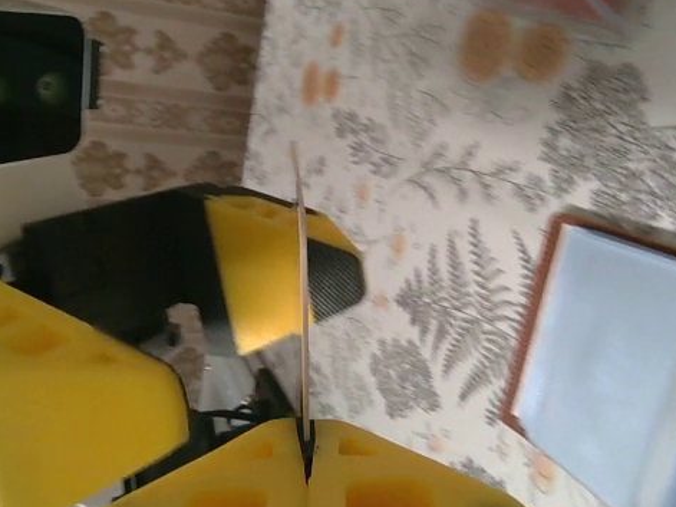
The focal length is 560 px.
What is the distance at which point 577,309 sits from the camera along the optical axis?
23.3 cm

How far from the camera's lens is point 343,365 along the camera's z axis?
428mm

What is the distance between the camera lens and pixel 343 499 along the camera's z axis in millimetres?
67

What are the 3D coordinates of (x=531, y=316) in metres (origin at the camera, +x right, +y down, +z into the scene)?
(0.089, 0.029, 0.267)

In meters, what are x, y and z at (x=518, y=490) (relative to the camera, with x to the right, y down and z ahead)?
(0.086, 0.113, 0.276)

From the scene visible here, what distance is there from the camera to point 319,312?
0.17m

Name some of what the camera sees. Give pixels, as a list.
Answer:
- credit card (304, 308)

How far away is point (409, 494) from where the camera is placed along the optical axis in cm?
7.2

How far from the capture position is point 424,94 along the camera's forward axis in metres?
0.34

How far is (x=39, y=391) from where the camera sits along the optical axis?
92 millimetres

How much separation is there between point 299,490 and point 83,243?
0.13 m

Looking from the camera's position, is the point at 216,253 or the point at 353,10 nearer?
the point at 216,253

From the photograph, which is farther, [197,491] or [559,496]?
[559,496]

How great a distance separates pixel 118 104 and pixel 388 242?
1.332 feet

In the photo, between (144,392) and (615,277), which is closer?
(144,392)

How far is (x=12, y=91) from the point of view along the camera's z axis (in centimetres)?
14.2

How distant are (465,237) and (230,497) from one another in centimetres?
25.5

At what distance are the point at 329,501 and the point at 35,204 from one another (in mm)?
148
